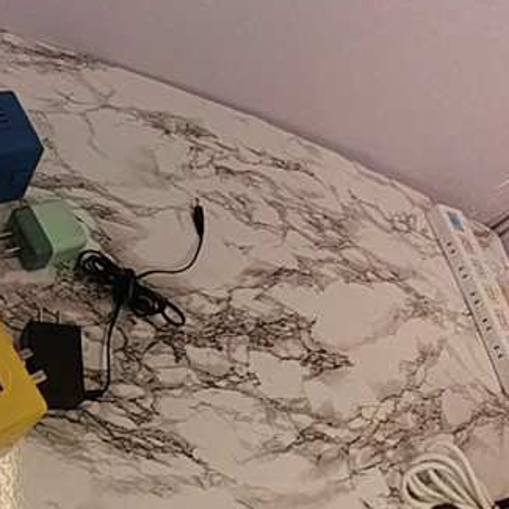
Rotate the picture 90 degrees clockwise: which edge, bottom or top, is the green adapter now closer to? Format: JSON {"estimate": "top"}
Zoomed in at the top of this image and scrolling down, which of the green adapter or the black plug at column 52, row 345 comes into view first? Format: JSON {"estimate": "the green adapter"}
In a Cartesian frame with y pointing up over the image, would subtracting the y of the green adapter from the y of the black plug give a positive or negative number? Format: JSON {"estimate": "negative"}
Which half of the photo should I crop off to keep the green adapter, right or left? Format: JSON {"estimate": "right"}
